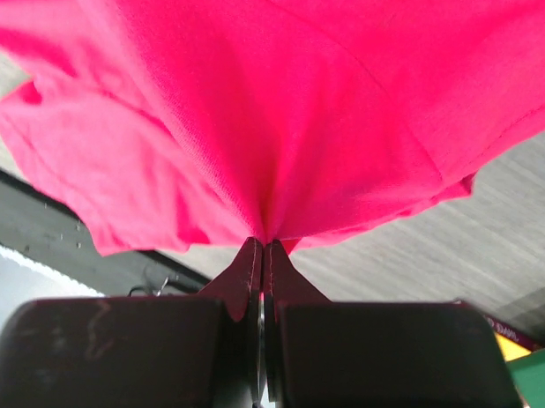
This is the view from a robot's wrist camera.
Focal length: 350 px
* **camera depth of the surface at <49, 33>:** 18.3 cm
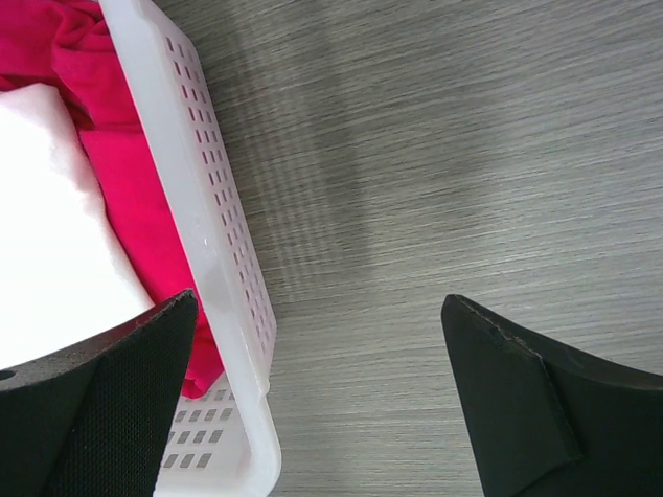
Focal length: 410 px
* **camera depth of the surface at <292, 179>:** 24.3 cm
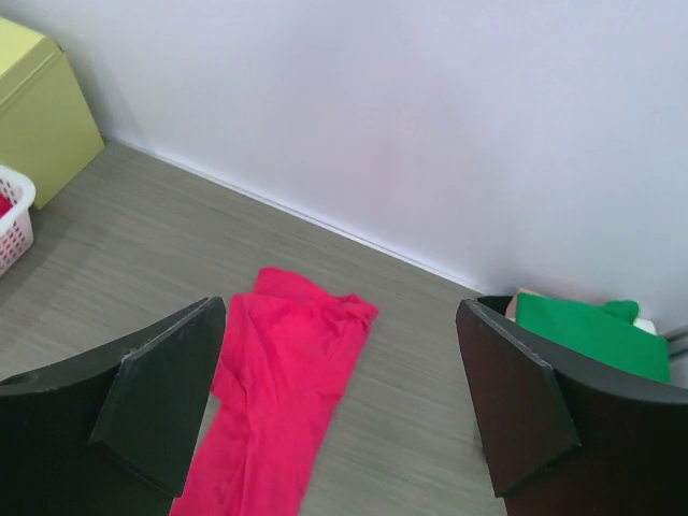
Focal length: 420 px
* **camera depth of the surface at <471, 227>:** 57.8 cm
